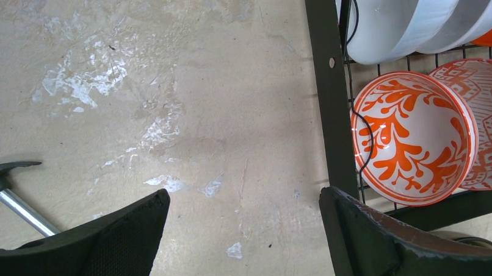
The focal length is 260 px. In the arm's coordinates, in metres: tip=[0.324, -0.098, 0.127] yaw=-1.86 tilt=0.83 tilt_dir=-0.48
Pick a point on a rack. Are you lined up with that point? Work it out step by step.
Rack: at (468, 204)
Where the gripper would land if lowered vertically: (231, 171)
Offset right in the picture ≈ 0.233 m
Offset up in the picture ≈ -0.032 m
Picture right, in the arm's axes = (cos(yaw), sin(yaw)) = (cos(-1.86), sin(-1.86)) = (-0.285, -0.958)
Picture up, in the arm's axes = (-sin(yaw), cos(yaw)) = (0.958, -0.285)
Move = offset right × picture right + offset up × picture up = 0.233 × (-0.285, -0.958) + (-0.032) × (0.958, -0.285) = (-0.097, -0.214) m
Goal = tip + move = (0.324, -0.098) + (-0.097, -0.214) = (0.227, -0.312) m
Length of the move = √((-0.097)² + (-0.214)²) = 0.235 m
Lined up (within 0.02 m)? 0.235 ≥ 0.02, so no
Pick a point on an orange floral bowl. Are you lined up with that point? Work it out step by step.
Orange floral bowl: at (419, 118)
Where the gripper would land if lowered vertically: (231, 171)
Offset right in the picture ≈ 0.172 m
Offset up in the picture ≈ 0.052 m
Picture right, in the arm's axes = (cos(yaw), sin(yaw)) = (cos(-1.86), sin(-1.86)) = (-0.285, -0.958)
Picture up, in the arm's axes = (-sin(yaw), cos(yaw)) = (0.958, -0.285)
Move = offset right × picture right + offset up × picture up = 0.172 × (-0.285, -0.958) + 0.052 × (0.958, -0.285) = (0.001, -0.180) m
Goal = tip + move = (0.324, -0.098) + (0.001, -0.180) = (0.325, -0.278) m
Length of the move = √(0.001² + (-0.180)²) = 0.180 m
Lined up (within 0.02 m)? 0.180 ≥ 0.02, so no
